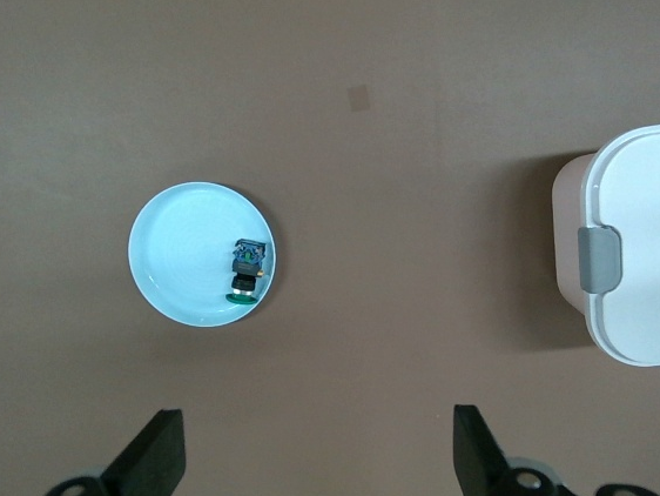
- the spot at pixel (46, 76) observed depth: 22.3 inches
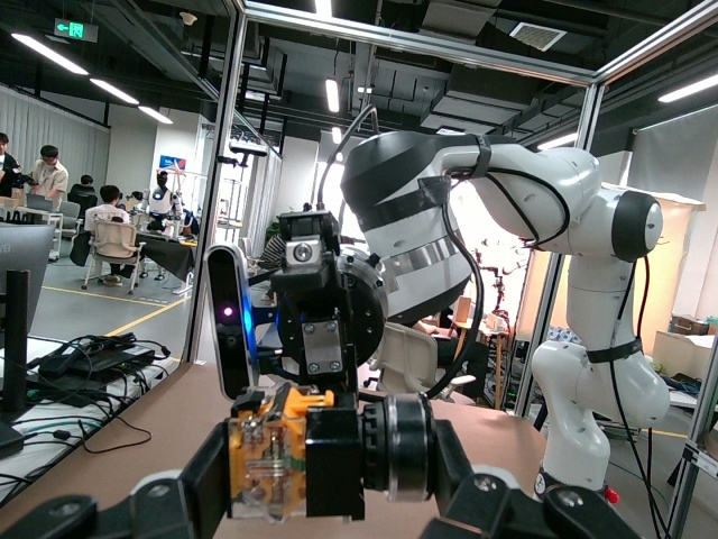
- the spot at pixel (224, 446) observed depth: 5.5 inches
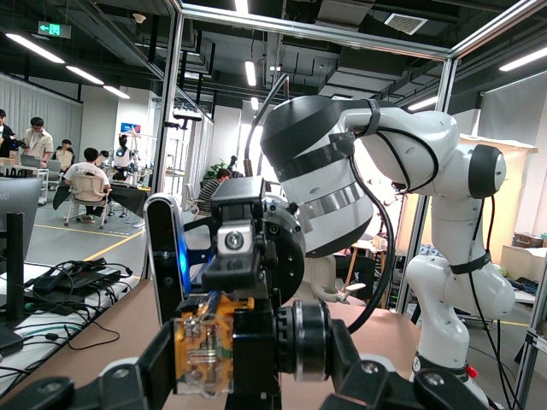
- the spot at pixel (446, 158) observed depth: 21.9 inches
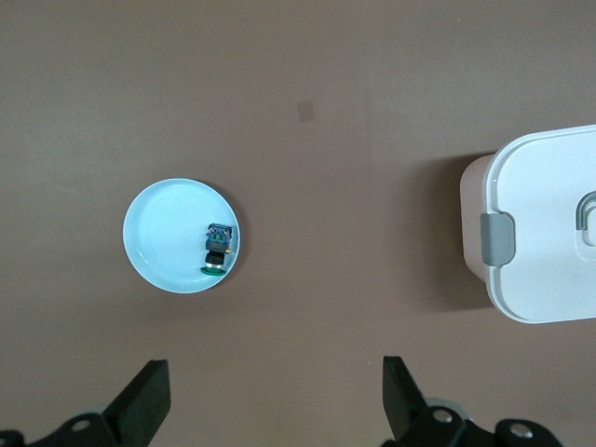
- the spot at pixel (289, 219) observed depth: 22.8 inches
